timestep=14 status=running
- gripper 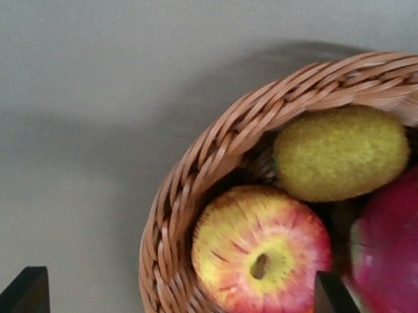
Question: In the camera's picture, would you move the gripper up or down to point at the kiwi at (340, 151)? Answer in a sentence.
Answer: In the wrist camera frame, the gripper points at the kiwi at (340, 151) by going up.

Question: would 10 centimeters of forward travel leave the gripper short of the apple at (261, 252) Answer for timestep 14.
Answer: no

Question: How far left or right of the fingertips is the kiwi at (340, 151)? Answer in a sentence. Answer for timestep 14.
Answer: The left/right displacement of the kiwi at (340, 151) relative to the tool tip is 7.1 centimeters to the right.

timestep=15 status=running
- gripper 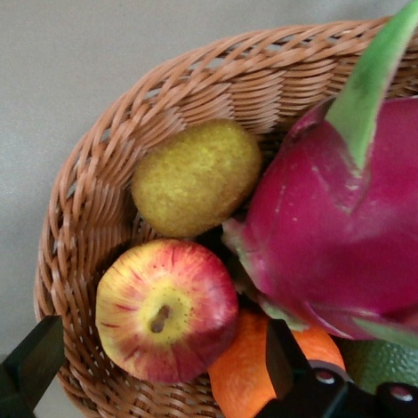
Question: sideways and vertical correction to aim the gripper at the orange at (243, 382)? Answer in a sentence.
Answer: To center the orange at (243, 382) on the tool axis, the gripper moves 3.7 centimeters to the right and 2.1 centimeters down.

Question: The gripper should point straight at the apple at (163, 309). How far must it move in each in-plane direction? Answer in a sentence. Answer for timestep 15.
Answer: The in-plane displacement between the gripper axis and the apple at (163, 309) amounts to 0.0 centimeters to the left and 1.7 centimeters up.

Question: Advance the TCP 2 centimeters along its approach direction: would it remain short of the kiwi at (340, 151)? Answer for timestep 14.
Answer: yes

